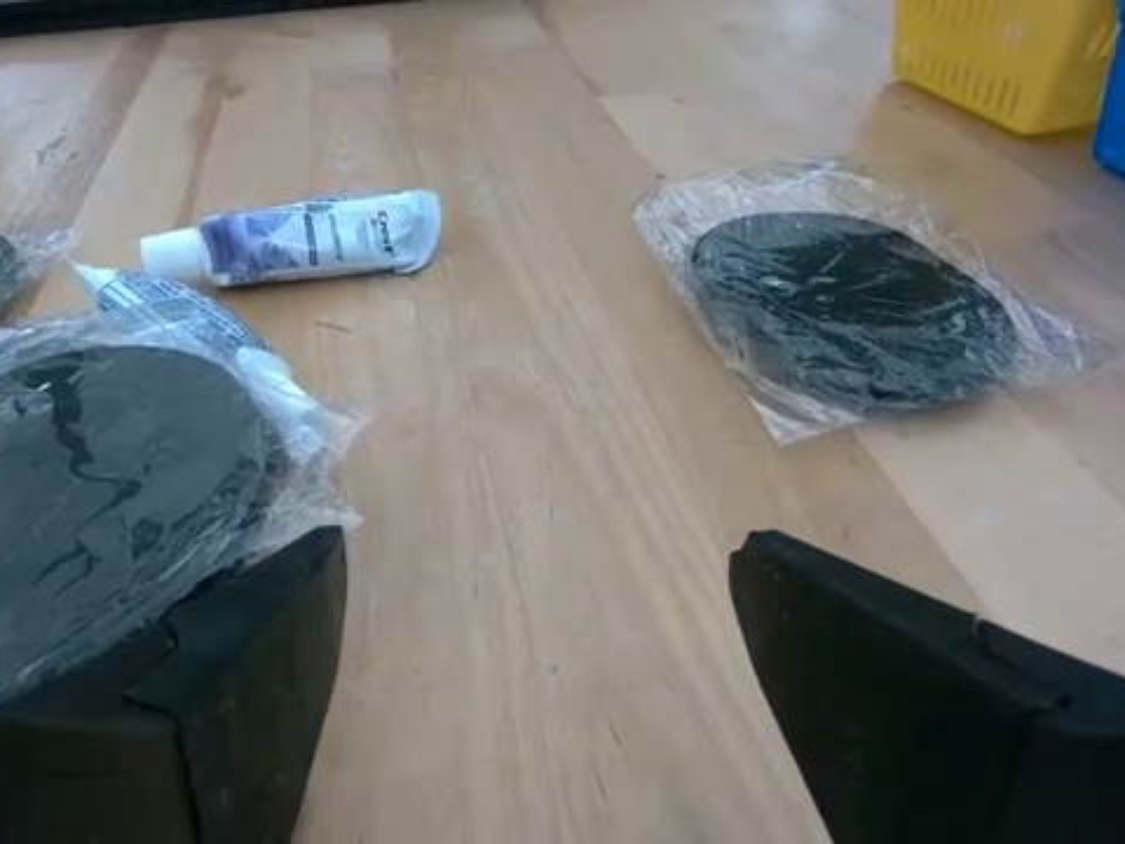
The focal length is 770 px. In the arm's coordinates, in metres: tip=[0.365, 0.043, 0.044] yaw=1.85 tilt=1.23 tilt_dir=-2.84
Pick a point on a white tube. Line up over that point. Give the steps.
White tube: at (348, 235)
Going straight down, the gripper lands at: (542, 732)
Gap right in the picture ≈ -0.050 m
Gap up in the picture ≈ 0.162 m
Picture right, in the arm's axes = (cos(yaw), sin(yaw)) = (cos(1.85), sin(1.85)) = (-0.276, 0.961)
Picture up, in the arm's axes = (-sin(yaw), cos(yaw)) = (-0.961, -0.276)
Move = gap right * picture right + gap up * picture up = -0.050 * (-0.276, 0.961) + 0.162 * (-0.961, -0.276) = (-0.142, -0.093) m
Target = tip + move = (0.365, 0.043) + (-0.142, -0.093) = (0.223, -0.050) m
Distance to move = sqrt((-0.142)^2 + (-0.093)^2) = 0.170 m
Lined up before the move (within 0.02 m)? 0.170 >= 0.02, so no
